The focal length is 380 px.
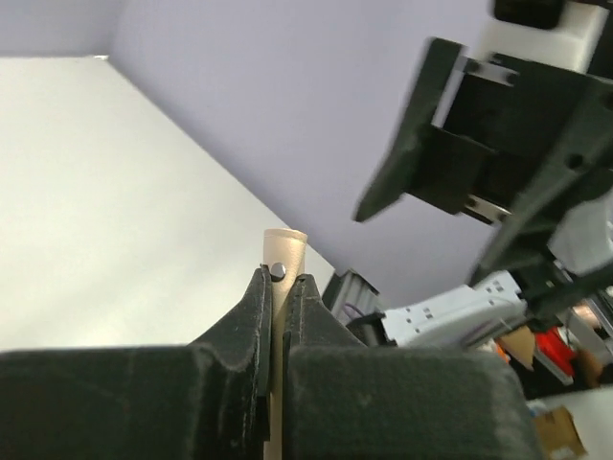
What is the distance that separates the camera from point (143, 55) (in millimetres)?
823

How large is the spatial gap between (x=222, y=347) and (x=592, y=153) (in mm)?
203

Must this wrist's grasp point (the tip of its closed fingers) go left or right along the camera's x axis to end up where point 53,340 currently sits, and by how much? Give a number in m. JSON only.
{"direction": "left", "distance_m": 0.277}

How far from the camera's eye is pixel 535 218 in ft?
0.651

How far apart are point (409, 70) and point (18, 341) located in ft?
2.277

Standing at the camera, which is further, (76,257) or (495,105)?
(76,257)

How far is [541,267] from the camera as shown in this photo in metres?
0.512

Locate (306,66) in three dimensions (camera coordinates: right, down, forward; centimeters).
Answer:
(-0.4, -32.6, 72.5)

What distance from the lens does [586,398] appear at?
2324 millimetres

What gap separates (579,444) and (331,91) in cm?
250.5

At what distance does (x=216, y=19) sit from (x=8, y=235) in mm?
549

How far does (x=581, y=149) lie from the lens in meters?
0.188

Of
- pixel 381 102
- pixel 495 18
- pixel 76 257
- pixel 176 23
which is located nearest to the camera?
pixel 495 18

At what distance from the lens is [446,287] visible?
829 millimetres

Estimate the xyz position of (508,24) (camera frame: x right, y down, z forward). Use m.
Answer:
(0.120, -0.127, 0.224)

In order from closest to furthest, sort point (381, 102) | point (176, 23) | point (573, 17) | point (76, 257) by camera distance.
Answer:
point (573, 17) < point (76, 257) < point (381, 102) < point (176, 23)

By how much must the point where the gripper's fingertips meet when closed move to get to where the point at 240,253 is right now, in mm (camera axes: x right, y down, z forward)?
(-120, 16, 547)

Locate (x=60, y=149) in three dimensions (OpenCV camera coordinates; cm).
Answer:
(-39.3, -13.5, 58.7)

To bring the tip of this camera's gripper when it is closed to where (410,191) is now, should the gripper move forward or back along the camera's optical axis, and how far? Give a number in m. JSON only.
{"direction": "forward", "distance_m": 0.121}

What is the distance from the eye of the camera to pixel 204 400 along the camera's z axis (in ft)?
0.125

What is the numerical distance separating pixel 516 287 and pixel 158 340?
48.8cm

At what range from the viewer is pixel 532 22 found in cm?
21.6

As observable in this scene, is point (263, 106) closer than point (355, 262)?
Yes

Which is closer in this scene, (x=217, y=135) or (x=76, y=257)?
(x=76, y=257)

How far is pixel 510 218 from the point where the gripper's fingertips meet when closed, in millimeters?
116

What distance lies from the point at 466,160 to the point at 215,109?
0.695 meters

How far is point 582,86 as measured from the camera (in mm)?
198
